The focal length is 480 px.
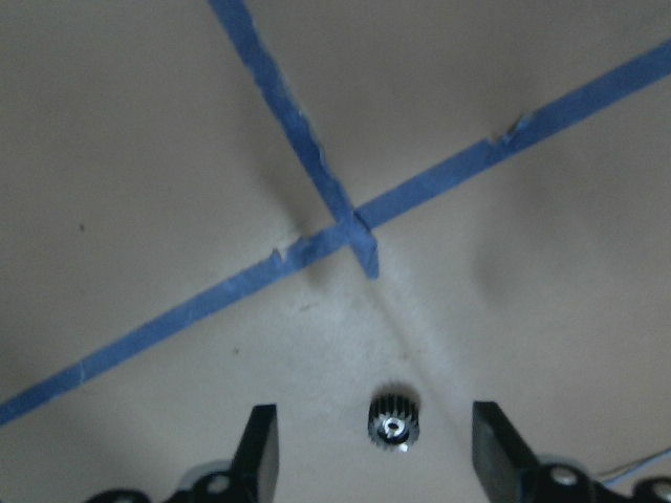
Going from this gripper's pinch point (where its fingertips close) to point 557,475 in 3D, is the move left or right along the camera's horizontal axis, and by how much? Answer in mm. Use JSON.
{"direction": "right", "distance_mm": 37}

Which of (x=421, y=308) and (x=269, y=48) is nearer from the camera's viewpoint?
(x=269, y=48)

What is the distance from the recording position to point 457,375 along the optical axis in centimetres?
19.9

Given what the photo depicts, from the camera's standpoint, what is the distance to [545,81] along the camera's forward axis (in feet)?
0.507

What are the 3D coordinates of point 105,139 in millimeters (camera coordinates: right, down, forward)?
(-84, -38, 171)

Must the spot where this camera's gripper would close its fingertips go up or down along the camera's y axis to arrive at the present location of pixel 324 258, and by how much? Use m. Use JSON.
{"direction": "up", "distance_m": 0.056}

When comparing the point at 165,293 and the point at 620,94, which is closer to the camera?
the point at 620,94

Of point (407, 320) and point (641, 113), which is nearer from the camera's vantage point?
point (641, 113)

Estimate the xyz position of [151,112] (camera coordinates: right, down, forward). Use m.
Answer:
(-0.065, -0.047, 0.167)

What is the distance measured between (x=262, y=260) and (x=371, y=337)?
5.4 cm

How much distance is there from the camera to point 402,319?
19.0 centimetres

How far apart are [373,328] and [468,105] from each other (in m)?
0.091

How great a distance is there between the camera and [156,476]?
23.2 cm

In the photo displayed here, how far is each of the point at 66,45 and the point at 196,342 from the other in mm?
118

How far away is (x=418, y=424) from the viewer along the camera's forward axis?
0.674ft

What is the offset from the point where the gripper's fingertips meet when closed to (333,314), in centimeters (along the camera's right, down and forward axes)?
(-1.4, -3.4, 3.2)

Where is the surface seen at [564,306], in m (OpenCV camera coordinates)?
(0.085, 0.022, 0.184)

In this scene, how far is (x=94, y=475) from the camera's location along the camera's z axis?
0.769 feet

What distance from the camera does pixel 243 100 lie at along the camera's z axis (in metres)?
0.163

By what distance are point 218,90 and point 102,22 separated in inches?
1.66

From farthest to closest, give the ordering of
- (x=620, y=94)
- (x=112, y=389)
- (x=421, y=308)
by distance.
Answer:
(x=112, y=389) > (x=421, y=308) > (x=620, y=94)

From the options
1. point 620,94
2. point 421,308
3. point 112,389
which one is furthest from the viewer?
point 112,389

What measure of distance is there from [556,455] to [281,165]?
0.560 feet

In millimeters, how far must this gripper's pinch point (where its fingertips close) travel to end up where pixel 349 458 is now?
69

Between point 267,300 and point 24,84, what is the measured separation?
11.4cm

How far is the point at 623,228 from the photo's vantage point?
0.561 ft

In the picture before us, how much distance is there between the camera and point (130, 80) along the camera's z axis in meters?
0.163
